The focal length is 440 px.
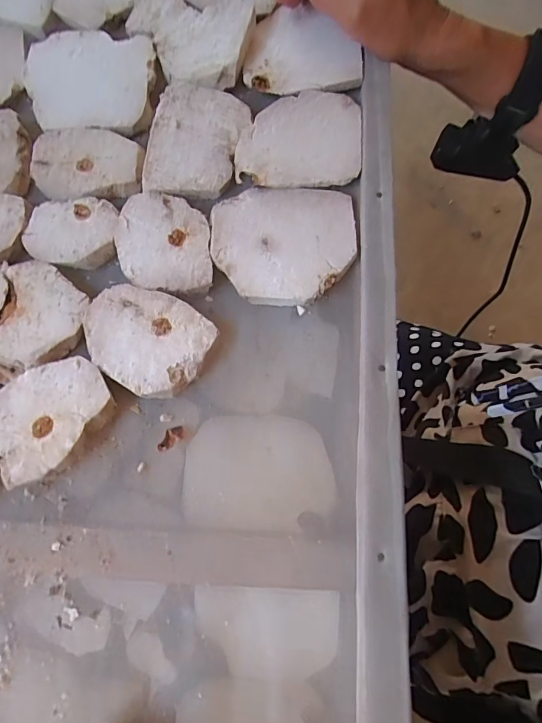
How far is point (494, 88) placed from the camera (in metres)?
0.32

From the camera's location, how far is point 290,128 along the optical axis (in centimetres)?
30.7

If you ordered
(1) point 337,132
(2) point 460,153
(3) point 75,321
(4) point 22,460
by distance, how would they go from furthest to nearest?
(2) point 460,153 → (1) point 337,132 → (3) point 75,321 → (4) point 22,460

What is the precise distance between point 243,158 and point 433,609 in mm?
374

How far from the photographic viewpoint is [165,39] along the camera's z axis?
32.3cm

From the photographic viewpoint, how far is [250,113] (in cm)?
31.4

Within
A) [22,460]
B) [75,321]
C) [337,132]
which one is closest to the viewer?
[22,460]

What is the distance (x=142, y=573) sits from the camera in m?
0.24

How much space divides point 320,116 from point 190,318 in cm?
17.6

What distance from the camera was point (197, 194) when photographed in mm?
306

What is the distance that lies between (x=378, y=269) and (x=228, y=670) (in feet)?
0.85

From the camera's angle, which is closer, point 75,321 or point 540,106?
point 75,321

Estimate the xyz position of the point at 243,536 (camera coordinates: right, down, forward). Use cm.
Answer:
(-1.5, 9.5, 24.7)

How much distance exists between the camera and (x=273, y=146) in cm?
29.9

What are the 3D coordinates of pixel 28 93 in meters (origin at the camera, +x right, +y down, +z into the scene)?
(-0.187, -0.207, 0.324)

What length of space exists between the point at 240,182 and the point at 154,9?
0.17 meters

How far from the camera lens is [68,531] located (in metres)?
0.24

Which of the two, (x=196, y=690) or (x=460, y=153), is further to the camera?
(x=460, y=153)

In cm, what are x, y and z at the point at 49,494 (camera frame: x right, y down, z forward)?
(-12.4, 7.4, 24.9)

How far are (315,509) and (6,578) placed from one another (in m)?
0.17

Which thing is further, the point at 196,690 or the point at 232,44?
the point at 232,44

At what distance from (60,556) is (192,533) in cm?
7.0

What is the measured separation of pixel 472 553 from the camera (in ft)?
1.16
